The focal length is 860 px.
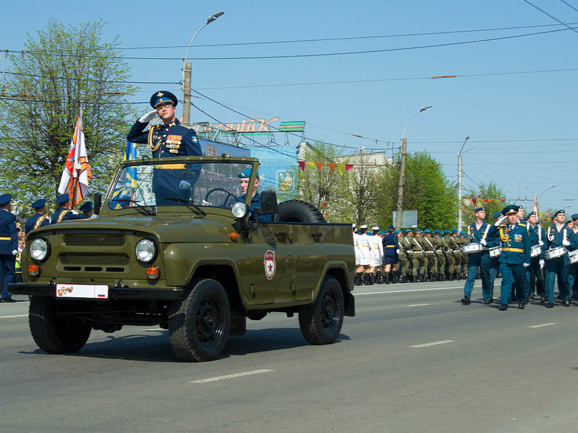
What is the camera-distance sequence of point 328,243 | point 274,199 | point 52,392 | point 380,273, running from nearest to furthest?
point 52,392, point 274,199, point 328,243, point 380,273

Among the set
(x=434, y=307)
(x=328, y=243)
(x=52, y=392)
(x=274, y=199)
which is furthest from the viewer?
(x=434, y=307)

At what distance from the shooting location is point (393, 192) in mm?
68963

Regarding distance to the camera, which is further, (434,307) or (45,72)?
(45,72)

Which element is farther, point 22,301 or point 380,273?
point 380,273

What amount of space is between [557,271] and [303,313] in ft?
38.0

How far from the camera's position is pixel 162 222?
8021 mm

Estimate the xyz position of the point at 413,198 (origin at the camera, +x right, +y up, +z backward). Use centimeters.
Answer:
(1061, 154, -7270)

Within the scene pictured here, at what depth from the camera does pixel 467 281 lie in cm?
1986

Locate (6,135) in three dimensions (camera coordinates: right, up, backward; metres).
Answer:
(-12.40, 3.56, -37.67)

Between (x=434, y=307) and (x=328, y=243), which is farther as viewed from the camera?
(x=434, y=307)

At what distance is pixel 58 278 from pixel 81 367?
844mm

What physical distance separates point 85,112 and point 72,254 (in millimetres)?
31099

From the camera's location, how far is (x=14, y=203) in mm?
39654

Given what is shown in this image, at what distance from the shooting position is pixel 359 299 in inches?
812

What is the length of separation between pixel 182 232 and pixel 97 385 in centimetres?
161

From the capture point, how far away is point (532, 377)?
7.85 metres

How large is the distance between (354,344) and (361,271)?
69.7 feet

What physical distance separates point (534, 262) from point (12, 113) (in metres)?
25.3

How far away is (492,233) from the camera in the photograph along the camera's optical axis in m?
19.0

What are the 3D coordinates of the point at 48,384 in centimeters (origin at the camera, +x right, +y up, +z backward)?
(-191, -134, -685)

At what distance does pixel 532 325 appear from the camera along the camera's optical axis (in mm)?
13910

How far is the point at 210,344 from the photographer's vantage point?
824 cm
